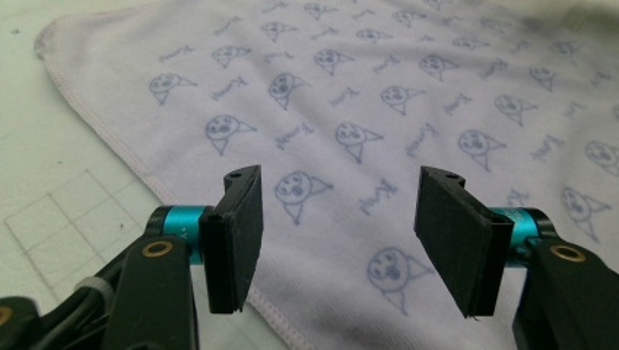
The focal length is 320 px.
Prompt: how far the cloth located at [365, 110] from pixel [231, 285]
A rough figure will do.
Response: 16 cm.

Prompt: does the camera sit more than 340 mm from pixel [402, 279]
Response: No.

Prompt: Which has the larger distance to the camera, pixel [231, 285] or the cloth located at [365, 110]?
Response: The cloth located at [365, 110].

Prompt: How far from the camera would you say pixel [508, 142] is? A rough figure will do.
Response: 20 cm.

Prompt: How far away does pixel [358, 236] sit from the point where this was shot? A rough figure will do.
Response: 15 cm.

